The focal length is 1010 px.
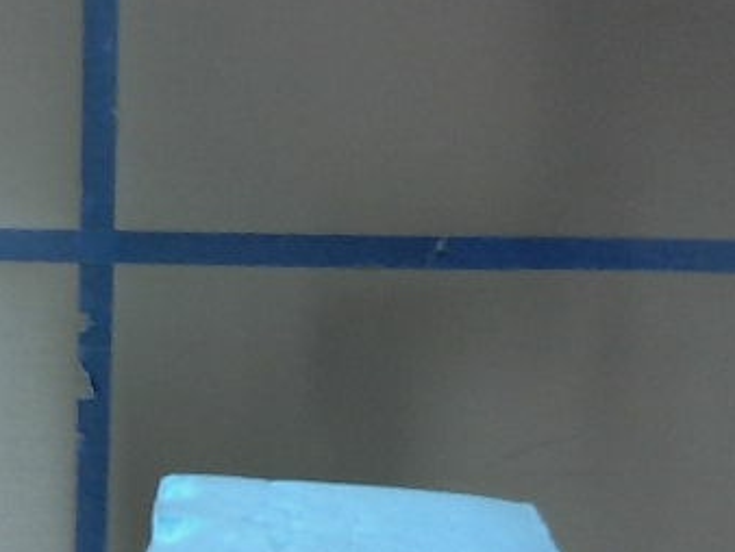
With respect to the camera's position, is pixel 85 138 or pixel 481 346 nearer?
pixel 85 138

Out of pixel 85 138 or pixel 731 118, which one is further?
pixel 731 118

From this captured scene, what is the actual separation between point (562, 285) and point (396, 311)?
0.050 meters

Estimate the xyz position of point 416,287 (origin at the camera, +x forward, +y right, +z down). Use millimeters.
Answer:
(304, 14, 4)

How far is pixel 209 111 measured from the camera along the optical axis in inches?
11.42

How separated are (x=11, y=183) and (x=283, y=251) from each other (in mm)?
81

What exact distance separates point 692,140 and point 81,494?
0.689ft

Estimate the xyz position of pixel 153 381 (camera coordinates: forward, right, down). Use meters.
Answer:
(0.296, -0.064, 0.031)

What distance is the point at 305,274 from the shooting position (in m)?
0.299

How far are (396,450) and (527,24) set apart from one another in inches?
5.14

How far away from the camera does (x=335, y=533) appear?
0.144m

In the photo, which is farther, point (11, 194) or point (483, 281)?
point (483, 281)

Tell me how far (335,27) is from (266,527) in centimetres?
18.4

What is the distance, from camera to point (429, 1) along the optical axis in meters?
0.295

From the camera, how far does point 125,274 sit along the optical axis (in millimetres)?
291

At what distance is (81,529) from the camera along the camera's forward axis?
0.978 feet

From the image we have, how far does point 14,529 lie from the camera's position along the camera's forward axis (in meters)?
0.295

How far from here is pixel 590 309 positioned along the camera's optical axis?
0.311m

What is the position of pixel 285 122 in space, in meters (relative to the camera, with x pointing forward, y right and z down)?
(0.293, -0.024, -0.044)

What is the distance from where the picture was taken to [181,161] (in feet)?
0.952

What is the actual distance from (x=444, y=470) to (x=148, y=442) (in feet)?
0.299
